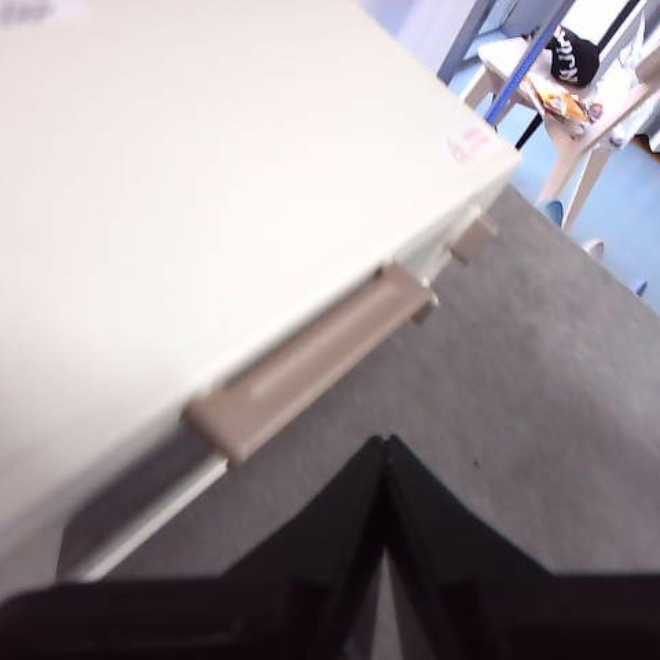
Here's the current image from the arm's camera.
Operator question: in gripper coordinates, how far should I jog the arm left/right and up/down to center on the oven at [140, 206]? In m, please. It's 0.094 metres left and 0.031 metres up.
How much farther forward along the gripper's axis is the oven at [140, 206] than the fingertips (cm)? The oven at [140, 206] is 13.7 centimetres ahead.
